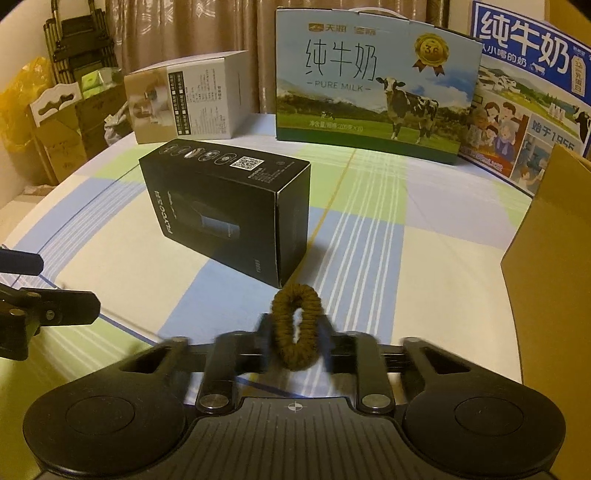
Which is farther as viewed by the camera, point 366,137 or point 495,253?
point 366,137

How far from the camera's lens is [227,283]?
199 mm

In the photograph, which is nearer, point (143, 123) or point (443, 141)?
point (443, 141)

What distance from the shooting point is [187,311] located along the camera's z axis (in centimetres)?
18.1

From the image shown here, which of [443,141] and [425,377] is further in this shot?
[443,141]

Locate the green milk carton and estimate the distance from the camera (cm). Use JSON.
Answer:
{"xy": [373, 77], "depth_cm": 29.5}

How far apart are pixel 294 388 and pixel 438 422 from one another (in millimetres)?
110

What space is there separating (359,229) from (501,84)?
1.104 feet

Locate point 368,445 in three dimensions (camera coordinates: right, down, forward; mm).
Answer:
(14, 37, 43)

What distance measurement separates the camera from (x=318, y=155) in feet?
1.156

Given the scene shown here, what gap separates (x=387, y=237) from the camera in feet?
0.776

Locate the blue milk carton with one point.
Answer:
[532,85]

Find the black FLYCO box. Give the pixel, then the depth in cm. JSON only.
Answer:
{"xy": [225, 210], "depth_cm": 16.6}

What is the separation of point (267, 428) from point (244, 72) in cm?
48.9

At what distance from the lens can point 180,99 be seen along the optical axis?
348 millimetres

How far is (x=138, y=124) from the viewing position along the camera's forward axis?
1.235ft

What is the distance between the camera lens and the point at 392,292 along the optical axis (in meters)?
0.194

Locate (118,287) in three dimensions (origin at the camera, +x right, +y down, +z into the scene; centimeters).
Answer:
(-14.5, 2.6, 19.2)

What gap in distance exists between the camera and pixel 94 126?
774mm

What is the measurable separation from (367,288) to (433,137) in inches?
10.96

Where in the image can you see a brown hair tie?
(297,326)
